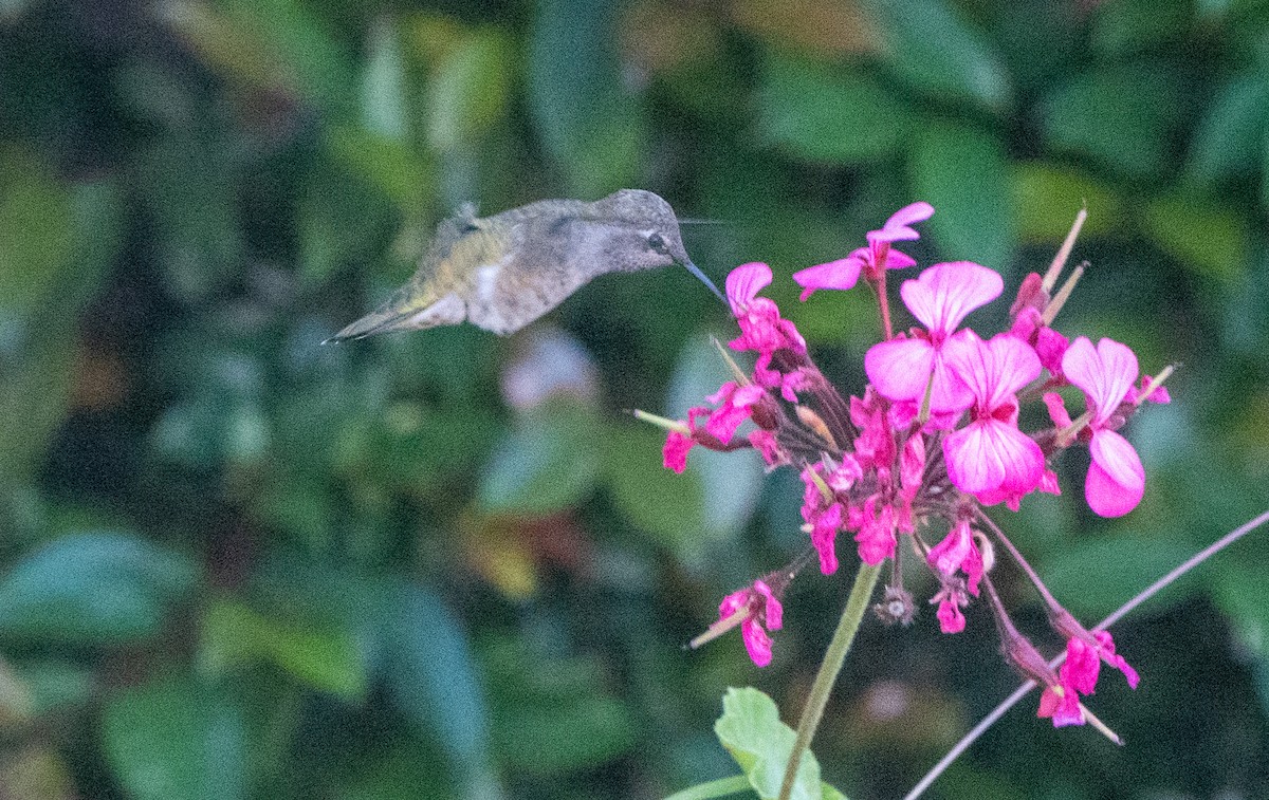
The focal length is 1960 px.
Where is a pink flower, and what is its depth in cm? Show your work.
Pixel: (1105, 443)
Edge pixels: (1098, 342), (1119, 515)
Size in pixels = √((1119 - 1098)² + (515 - 342)²) = 174 px
True size ≈ 3.1 cm
Depth = focal length × true size / size in pixels = 1960 × 3.1 / 174 = 34.9 cm
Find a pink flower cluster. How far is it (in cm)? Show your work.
Pixel: (926, 439)
Edge pixels: (729, 298), (1136, 674)
Size in pixels = √((1136 - 729)² + (674 - 298)²) = 554 px
True size ≈ 10.2 cm
Depth = focal length × true size / size in pixels = 1960 × 10.2 / 554 = 36.1 cm
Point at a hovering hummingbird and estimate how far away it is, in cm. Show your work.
Pixel: (528, 261)
Edge pixels: (326, 341), (677, 220)
Size in pixels = √((677 - 326)² + (341 - 220)²) = 371 px
True size ≈ 7.2 cm
Depth = focal length × true size / size in pixels = 1960 × 7.2 / 371 = 38.0 cm
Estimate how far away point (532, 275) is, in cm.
37.8
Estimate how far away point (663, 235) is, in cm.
35.2
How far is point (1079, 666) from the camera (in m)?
0.377
